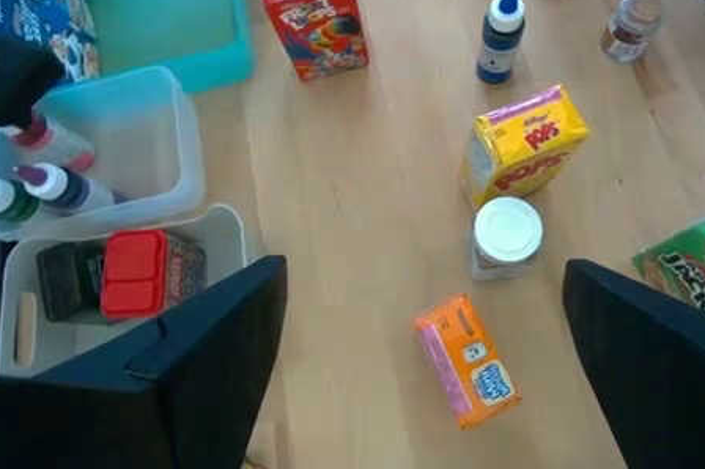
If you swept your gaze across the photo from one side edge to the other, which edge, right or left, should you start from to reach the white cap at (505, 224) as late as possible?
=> left
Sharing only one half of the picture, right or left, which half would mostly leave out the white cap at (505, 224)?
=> left
